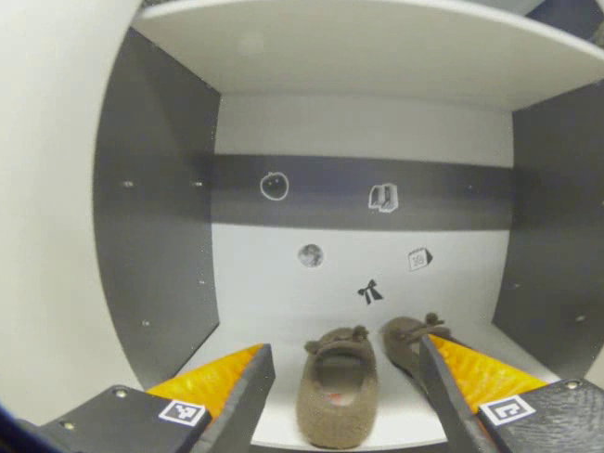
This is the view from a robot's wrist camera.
| depth of the spot at pixel <349, 217> | 466 millimetres |
| the spot at pixel <560, 167> depth value | 300 millimetres |
| the spot at pixel <206, 282> depth estimate | 463 millimetres |
| true distance the spot at pixel <349, 217> to the spot at pixel <231, 177> | 201 millimetres |
